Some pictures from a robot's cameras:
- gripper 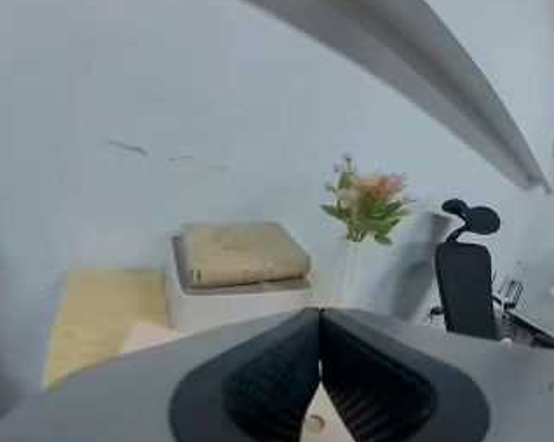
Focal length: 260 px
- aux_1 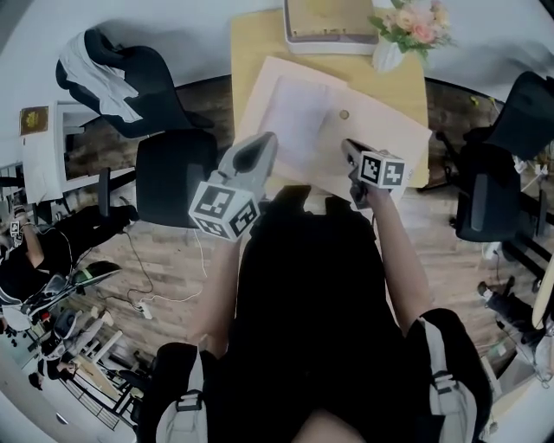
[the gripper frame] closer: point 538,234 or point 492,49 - point 492,49
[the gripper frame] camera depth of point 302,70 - 54.7 centimeters
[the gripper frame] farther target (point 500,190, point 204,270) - point 500,190
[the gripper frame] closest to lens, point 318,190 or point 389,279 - point 318,190
